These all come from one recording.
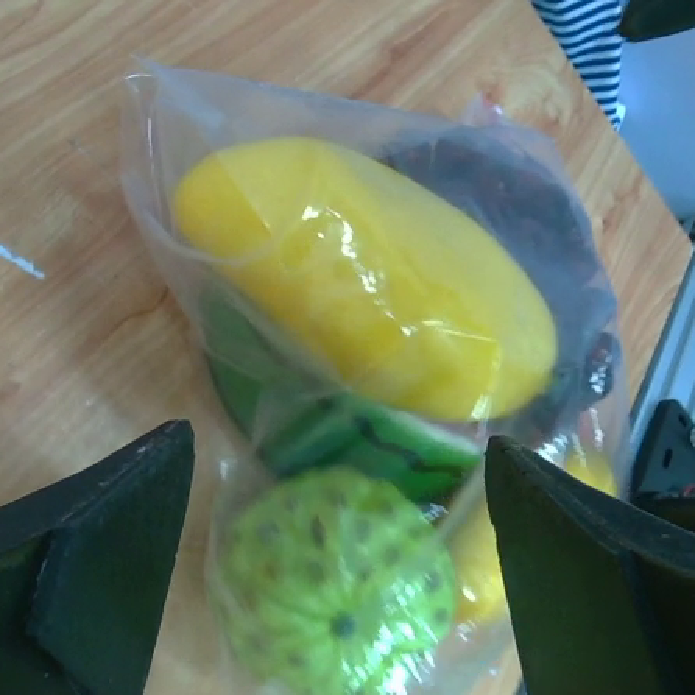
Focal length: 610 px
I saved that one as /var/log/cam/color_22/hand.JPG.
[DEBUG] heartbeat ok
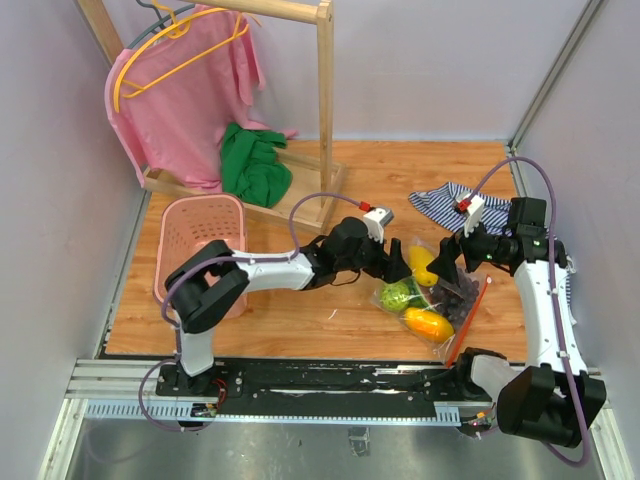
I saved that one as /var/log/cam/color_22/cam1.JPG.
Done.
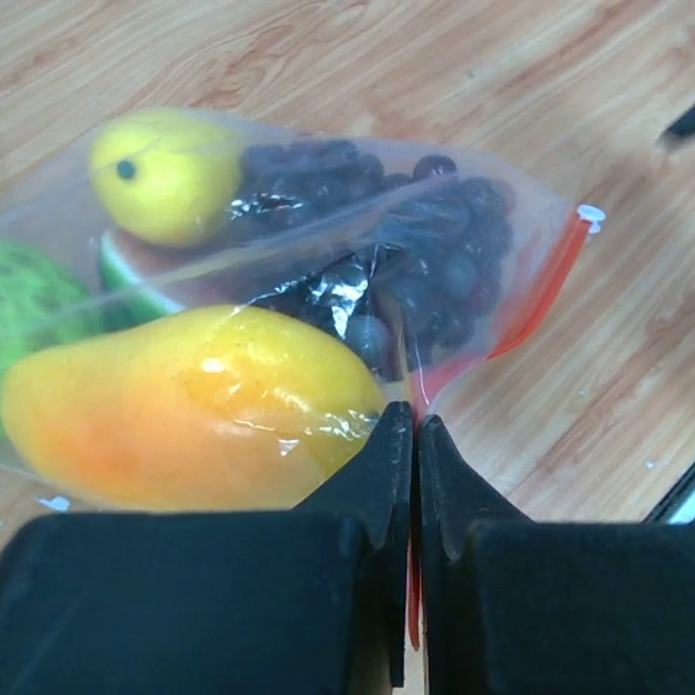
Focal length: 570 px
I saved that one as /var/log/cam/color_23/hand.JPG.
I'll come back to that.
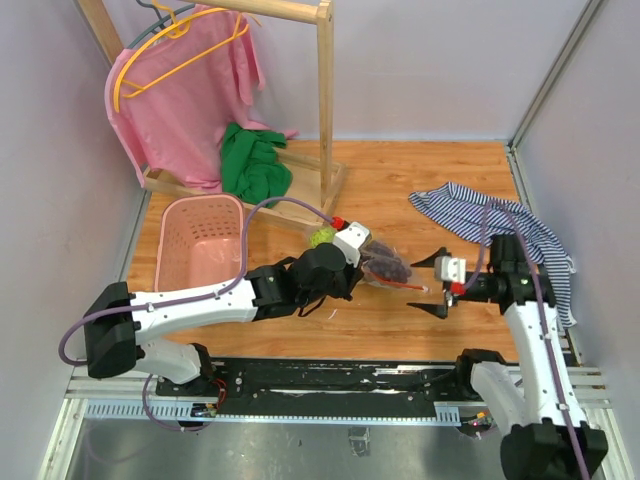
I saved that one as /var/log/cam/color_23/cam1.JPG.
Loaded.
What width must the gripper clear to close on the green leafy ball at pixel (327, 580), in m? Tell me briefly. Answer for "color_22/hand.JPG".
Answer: 0.071 m wide.
